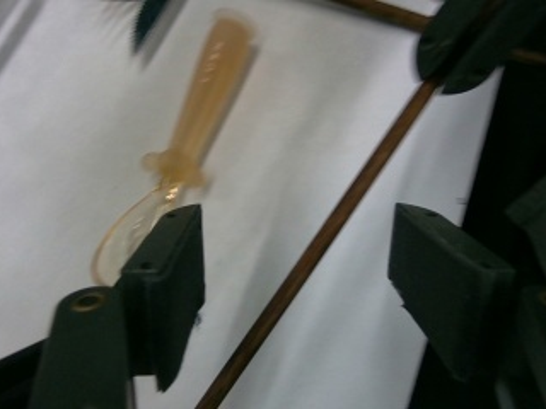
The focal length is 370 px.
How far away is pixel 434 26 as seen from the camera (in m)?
0.099

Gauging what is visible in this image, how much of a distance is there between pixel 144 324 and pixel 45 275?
10.7cm

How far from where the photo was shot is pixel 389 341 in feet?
0.481

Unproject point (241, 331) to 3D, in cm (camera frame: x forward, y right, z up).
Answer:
(14.6, -1.3, -5.0)

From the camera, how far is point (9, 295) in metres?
0.148

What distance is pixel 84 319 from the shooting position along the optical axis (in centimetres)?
6.3

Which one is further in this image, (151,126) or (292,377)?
(151,126)

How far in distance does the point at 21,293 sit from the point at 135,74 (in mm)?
109

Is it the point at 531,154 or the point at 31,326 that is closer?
the point at 31,326

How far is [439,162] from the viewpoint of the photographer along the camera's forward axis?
0.165 meters

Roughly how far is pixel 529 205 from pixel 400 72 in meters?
0.112

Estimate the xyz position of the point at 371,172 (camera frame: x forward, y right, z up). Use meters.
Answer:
(0.103, 0.027, 0.009)

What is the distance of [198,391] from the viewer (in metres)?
0.141

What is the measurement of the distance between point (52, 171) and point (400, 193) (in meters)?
0.153

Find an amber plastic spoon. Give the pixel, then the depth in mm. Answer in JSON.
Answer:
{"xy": [190, 128], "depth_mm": 155}

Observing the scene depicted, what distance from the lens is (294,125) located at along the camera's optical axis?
168 millimetres

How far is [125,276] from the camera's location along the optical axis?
7.0 cm

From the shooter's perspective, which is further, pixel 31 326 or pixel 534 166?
pixel 534 166
